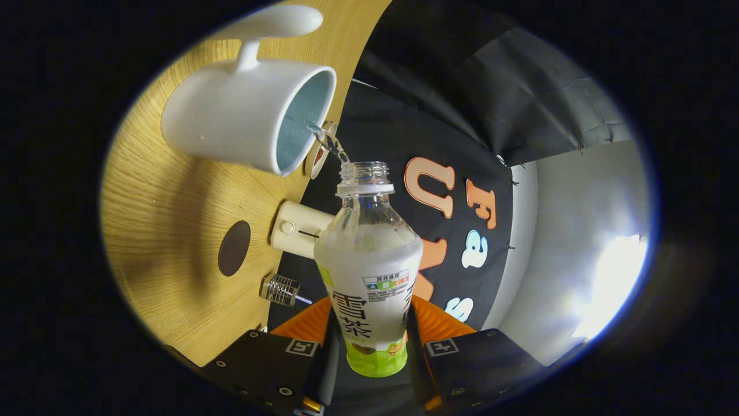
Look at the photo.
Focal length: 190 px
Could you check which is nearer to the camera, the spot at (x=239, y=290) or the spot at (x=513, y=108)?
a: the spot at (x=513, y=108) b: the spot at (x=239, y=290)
b: the spot at (x=239, y=290)
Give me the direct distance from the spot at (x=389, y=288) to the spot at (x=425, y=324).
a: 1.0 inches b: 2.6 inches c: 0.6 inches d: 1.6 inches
d: 1.6 inches
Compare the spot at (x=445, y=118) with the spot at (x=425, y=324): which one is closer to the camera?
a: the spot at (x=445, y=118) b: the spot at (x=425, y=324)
b: the spot at (x=425, y=324)
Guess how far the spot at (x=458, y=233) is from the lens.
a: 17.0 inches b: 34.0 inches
b: 34.0 inches
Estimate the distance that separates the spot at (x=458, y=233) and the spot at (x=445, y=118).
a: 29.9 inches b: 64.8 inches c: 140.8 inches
a: 29.9 inches
